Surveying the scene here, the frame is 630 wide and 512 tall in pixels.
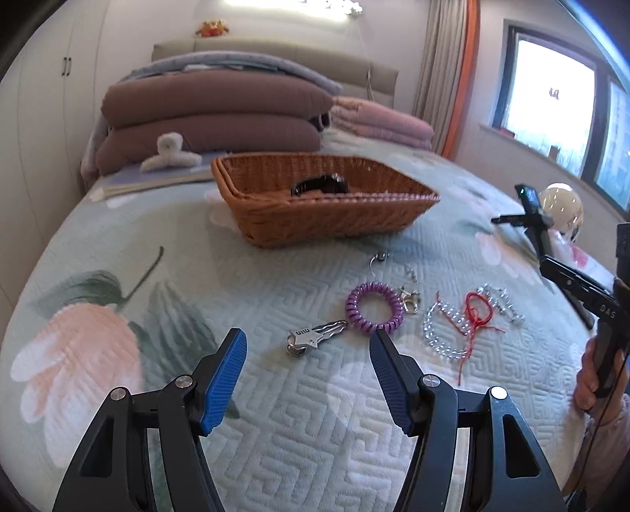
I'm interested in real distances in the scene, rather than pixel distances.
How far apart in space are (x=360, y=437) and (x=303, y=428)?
36 millimetres

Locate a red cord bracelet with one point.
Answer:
(478, 311)

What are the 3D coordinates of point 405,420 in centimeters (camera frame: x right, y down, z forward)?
(3.2, 5.0, 6.5)

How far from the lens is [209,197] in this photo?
33.3cm

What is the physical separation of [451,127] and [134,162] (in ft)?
7.506

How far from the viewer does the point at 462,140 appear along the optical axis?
1636mm

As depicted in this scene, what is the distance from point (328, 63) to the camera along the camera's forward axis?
1287 millimetres

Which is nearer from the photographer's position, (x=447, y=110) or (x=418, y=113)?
(x=447, y=110)

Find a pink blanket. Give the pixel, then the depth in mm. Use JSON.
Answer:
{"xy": [378, 122], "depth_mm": 1157}

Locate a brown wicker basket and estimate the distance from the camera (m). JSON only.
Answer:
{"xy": [315, 220], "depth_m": 0.232}

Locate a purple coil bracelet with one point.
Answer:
(374, 311)

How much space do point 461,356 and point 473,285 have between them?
12.4cm

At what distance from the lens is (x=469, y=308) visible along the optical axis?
21.7 centimetres

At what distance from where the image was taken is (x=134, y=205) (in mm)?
299

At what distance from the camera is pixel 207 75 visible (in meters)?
0.406

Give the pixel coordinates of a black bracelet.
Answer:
[321, 184]

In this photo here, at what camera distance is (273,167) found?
341 millimetres

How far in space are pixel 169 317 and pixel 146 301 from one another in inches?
1.23

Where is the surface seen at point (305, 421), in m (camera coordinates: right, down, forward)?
(-0.003, 0.092, 0.127)

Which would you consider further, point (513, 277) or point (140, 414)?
point (513, 277)

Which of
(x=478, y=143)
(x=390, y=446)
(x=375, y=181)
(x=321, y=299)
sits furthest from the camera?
(x=478, y=143)

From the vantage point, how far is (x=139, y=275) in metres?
0.195
